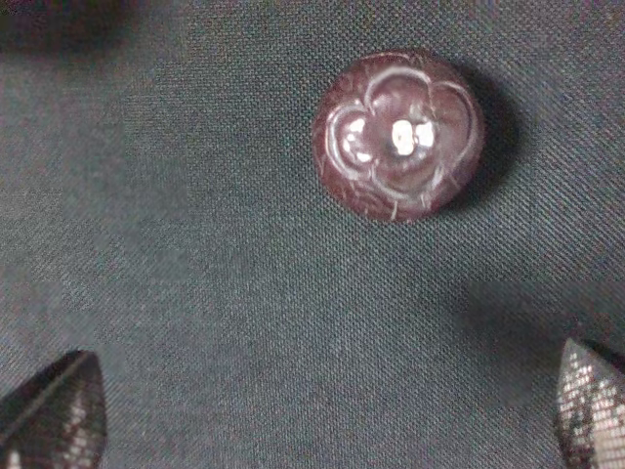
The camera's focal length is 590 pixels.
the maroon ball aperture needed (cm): 5.7
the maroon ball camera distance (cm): 19.3
